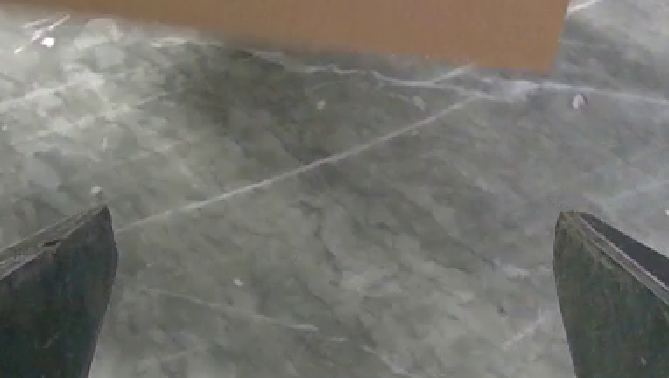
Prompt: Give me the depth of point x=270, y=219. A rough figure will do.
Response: About 399 mm.

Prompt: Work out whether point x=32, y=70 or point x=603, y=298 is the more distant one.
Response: Point x=32, y=70.

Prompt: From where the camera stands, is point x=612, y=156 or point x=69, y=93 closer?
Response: Point x=612, y=156.

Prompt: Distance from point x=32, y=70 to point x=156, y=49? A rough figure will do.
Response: About 76 mm.

